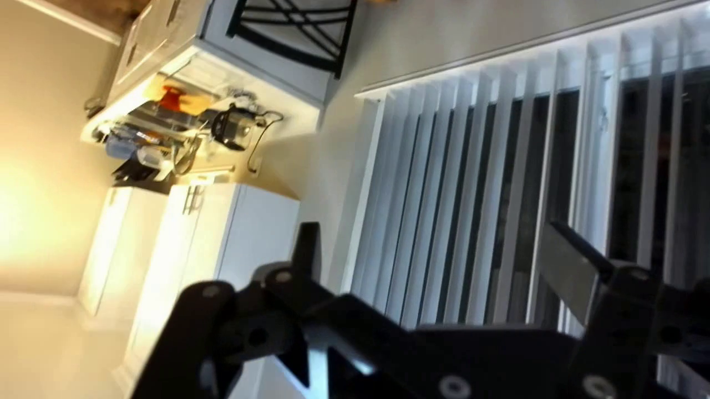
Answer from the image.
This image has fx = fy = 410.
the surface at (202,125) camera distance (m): 2.80
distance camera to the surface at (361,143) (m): 1.85
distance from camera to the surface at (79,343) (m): 2.70
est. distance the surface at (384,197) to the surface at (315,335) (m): 1.62
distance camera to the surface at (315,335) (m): 0.09
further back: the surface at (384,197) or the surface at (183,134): surface at (183,134)
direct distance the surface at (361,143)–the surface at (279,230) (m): 0.57
